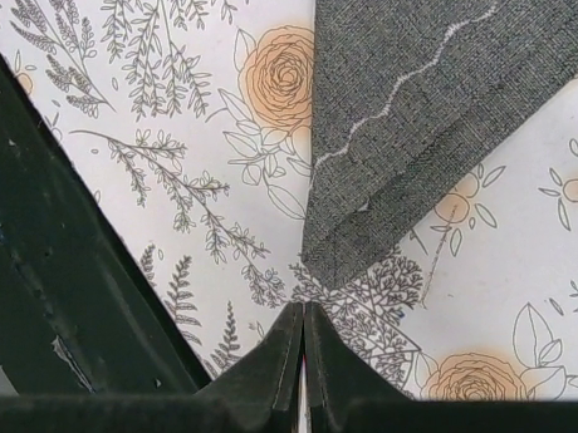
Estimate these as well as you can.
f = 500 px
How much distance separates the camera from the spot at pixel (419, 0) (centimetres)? about 17.1 cm
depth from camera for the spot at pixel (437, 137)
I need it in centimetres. about 17.8 cm
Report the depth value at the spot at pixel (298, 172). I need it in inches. about 8.0 in
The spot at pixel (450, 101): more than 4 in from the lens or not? yes
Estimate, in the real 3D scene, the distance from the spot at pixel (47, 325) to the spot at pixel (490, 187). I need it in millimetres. about 239 mm
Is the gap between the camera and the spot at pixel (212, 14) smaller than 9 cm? no
